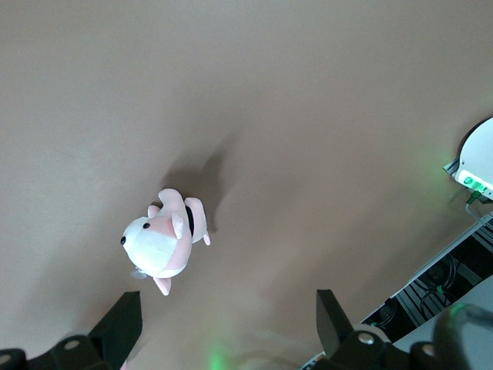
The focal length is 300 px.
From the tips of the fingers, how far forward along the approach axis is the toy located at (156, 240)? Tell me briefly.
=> Roughly 11.6 inches.
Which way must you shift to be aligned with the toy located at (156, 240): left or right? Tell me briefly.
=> left
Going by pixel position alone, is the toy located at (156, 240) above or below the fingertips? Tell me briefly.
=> In the photo, the toy located at (156, 240) is above the fingertips.
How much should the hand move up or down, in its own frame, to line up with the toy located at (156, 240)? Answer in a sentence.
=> Shift 2.3 inches down.
